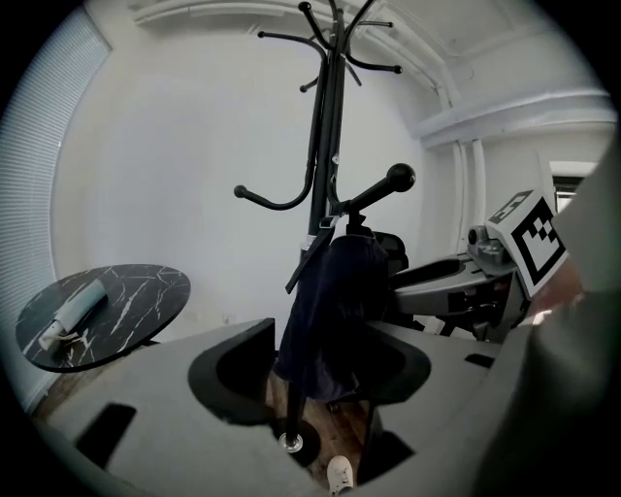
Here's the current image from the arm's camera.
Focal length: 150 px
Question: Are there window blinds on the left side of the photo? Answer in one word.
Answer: Yes

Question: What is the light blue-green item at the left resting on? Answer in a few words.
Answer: On the round black marble-patterned table.

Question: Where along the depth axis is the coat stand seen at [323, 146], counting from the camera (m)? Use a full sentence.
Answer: The camera is separated from the coat stand seen at [323, 146] by 0.184 m.

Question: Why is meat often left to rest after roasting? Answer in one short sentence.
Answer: Resting helps the meat hold on to its juices when it is cut.

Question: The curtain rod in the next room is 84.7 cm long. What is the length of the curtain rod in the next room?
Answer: The curtain rod in the next room is 84.7 cm long.

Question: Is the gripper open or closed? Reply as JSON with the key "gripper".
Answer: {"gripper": "open"}

